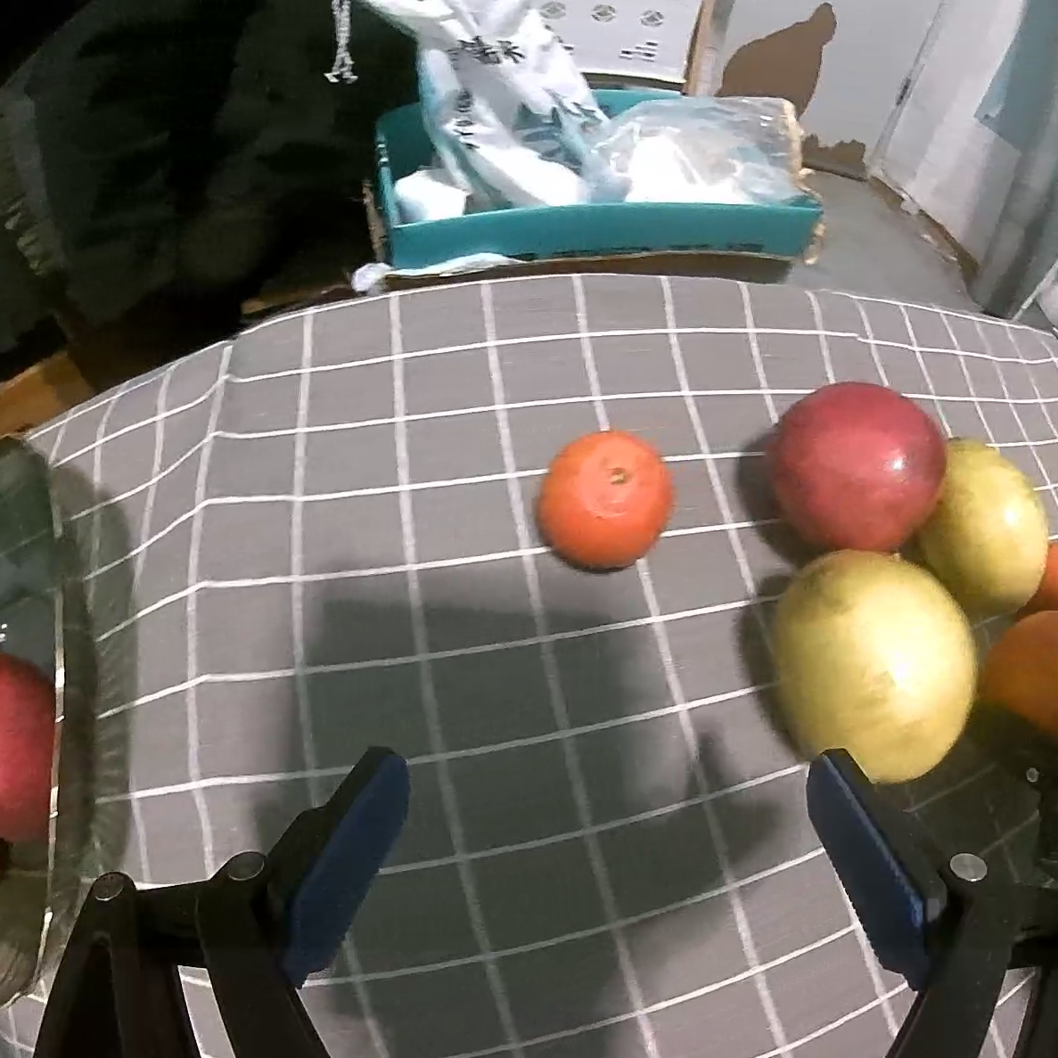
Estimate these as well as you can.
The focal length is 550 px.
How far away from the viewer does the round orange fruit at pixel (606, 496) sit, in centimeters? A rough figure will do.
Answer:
About 16 cm from the camera.
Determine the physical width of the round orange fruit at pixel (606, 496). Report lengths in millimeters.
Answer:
Probably around 41 mm.
